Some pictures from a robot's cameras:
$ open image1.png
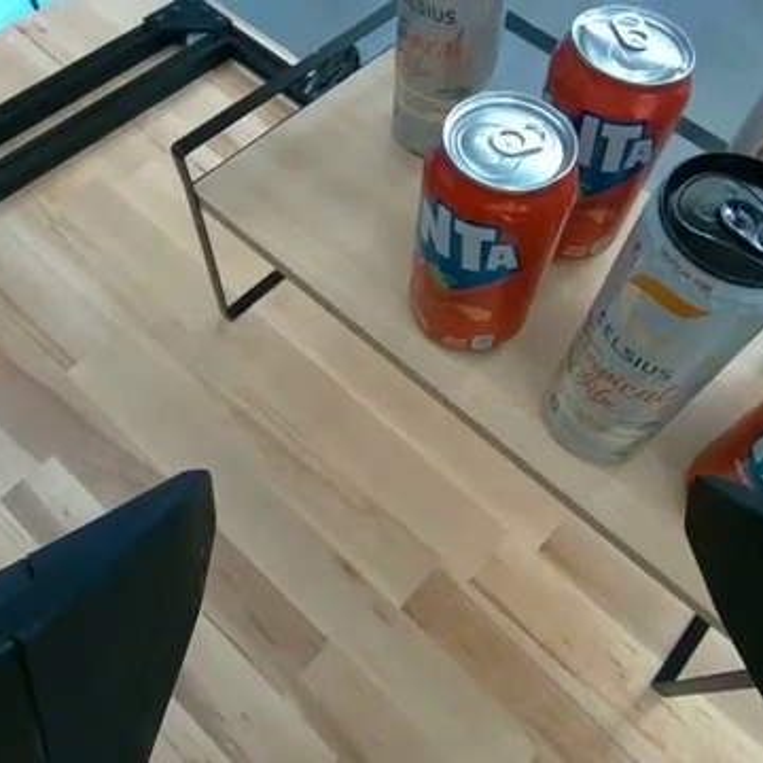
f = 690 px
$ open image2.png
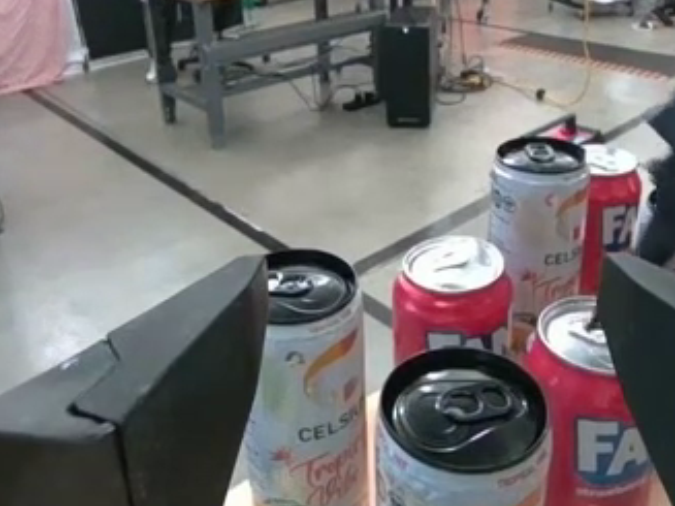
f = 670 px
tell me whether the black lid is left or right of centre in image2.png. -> Right.
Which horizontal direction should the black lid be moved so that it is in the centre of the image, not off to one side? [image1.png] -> Left.
